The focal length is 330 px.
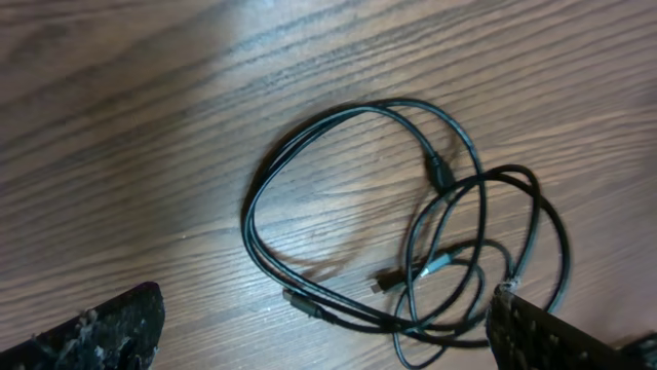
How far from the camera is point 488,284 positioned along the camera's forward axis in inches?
12.50

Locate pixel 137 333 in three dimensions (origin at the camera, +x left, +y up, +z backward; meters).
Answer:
(0.048, -0.037, -0.083)

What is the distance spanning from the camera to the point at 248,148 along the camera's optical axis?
19.6 centimetres

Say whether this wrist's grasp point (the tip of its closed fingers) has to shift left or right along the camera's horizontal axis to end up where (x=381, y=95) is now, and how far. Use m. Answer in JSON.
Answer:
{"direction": "right", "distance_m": 0.033}

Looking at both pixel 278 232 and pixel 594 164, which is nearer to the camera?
pixel 278 232

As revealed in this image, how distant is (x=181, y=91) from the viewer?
17.3 cm

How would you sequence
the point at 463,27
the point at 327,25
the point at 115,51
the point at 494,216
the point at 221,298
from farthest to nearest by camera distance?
the point at 494,216 → the point at 221,298 → the point at 463,27 → the point at 327,25 → the point at 115,51

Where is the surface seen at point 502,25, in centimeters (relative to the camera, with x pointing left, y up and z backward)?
(-11.0, 10.2, -21.0)

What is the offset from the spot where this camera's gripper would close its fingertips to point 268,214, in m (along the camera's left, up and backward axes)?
(0.039, 0.015, -0.123)

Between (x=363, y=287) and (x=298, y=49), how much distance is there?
186mm

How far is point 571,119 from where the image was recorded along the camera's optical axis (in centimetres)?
26.1

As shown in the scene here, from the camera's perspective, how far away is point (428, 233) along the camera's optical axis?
10.52 inches

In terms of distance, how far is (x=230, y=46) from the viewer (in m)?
0.171

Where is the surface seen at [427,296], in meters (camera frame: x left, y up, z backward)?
(-0.088, -0.100, -0.299)

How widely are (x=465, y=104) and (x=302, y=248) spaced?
15.0 centimetres

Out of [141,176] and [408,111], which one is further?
[408,111]

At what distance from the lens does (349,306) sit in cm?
26.4

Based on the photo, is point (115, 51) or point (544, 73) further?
point (544, 73)

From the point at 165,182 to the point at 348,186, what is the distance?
4.43 inches

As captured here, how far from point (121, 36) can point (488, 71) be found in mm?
214

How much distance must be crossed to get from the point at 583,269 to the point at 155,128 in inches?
16.78

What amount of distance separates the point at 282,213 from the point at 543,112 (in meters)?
0.208

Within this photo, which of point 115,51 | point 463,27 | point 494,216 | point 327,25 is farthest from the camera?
point 494,216

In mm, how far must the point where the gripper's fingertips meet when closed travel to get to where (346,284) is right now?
175

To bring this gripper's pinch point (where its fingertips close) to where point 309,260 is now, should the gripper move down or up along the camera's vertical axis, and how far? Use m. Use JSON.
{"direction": "down", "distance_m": 0.021}

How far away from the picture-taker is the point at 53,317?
8.03 inches

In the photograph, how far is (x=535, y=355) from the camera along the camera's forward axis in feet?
0.246
